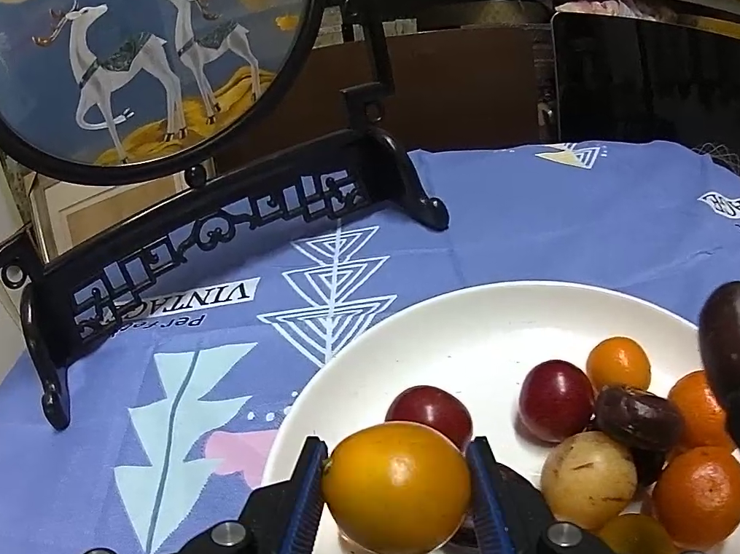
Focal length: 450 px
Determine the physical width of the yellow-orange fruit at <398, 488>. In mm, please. roughly 36 millimeters
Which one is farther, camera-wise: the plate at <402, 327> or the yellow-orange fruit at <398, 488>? the plate
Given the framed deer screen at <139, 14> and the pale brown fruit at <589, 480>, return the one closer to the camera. the pale brown fruit
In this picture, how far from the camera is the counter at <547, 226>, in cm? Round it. roughly 38 centimeters
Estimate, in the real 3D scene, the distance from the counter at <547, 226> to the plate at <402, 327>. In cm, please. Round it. roughly 21 centimeters
